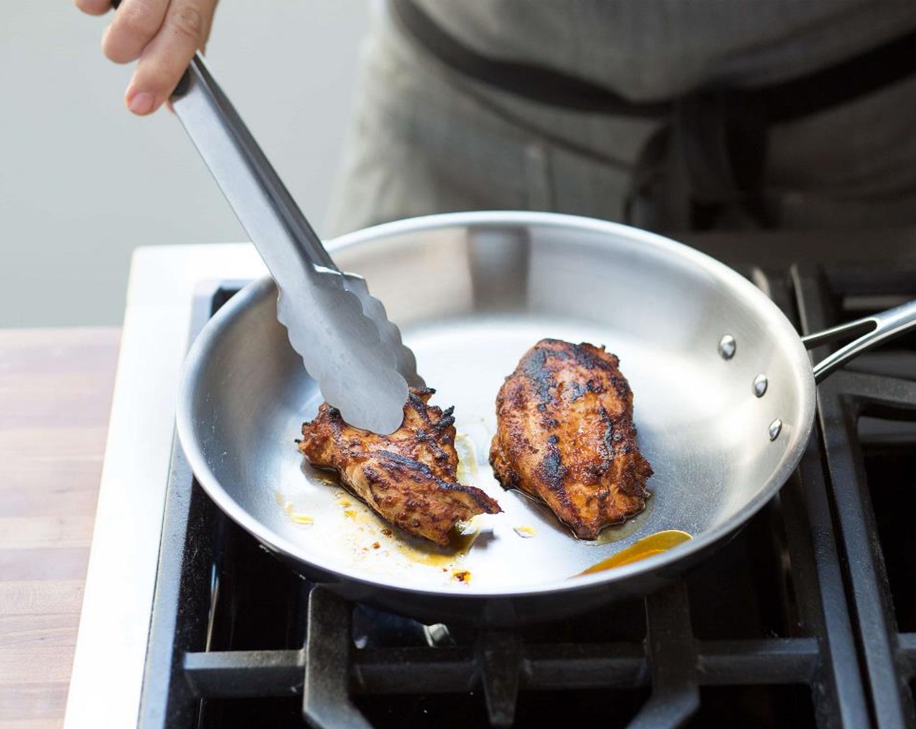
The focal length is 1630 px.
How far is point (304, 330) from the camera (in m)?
0.77
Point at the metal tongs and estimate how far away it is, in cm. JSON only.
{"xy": [302, 269], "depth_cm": 76.8}
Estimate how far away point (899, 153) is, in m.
1.06
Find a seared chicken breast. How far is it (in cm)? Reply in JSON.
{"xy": [399, 467], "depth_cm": 73.7}
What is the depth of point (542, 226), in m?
0.85
